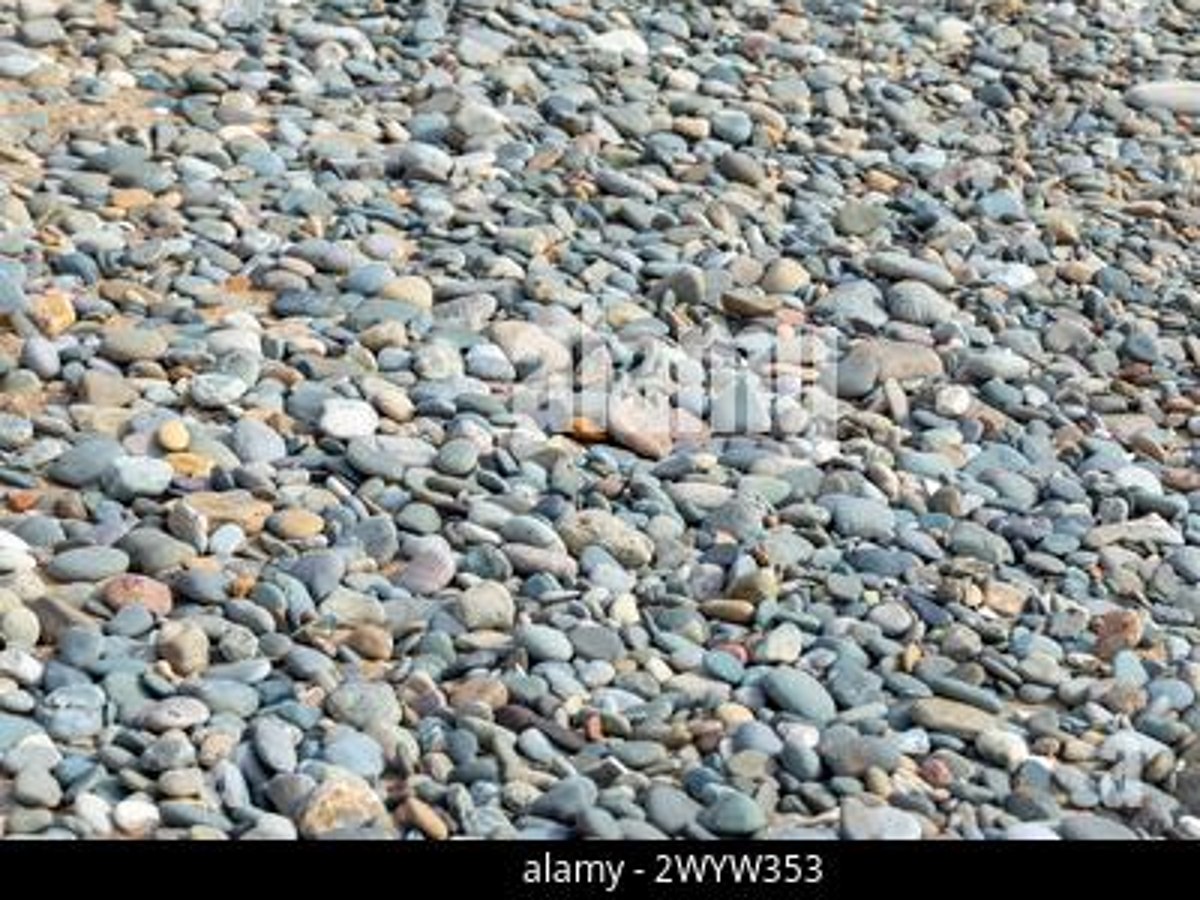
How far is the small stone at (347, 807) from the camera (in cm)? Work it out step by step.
Edges: (296, 817), (387, 816)
Real size ≈ 12.0 cm
Size in pixels = √((387 - 296)² + (817 - 816)²) = 91 px
Focal length ≈ 2190 px
Distance = focal length · real size / size in pixels = 2190 · 12.0 / 91 = 288.8 cm
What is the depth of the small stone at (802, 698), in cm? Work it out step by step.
Edges: (759, 680), (836, 709)
Real size ≈ 12.1 cm
Size in pixels = √((836 - 759)² + (709 - 680)²) = 82 px
Distance = focal length · real size / size in pixels = 2190 · 12.1 / 82 = 323.2 cm
